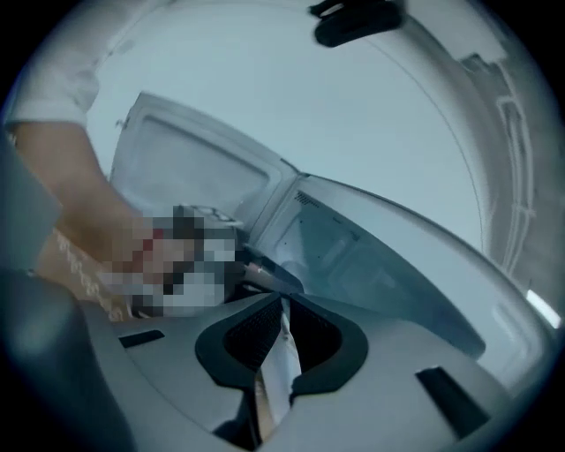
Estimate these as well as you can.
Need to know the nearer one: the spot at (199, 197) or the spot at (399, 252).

spot at (399, 252)

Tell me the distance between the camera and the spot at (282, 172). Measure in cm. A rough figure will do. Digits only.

22

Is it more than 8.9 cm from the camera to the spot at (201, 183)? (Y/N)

Y

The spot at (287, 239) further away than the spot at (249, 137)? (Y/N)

Y

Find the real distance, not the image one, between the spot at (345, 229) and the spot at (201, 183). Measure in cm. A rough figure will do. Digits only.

35

